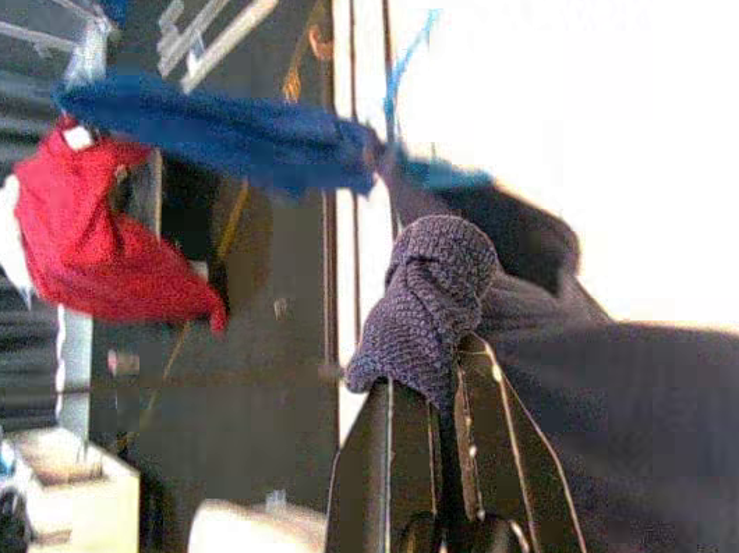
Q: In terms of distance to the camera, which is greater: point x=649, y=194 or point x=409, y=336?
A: Point x=649, y=194 is farther.
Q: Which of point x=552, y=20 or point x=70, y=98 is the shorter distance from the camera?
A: Point x=70, y=98 is nearer the lens.
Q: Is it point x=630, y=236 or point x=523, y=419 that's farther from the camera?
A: I'd go with point x=630, y=236.
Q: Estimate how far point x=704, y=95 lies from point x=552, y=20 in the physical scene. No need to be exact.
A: Roughly 32 cm.
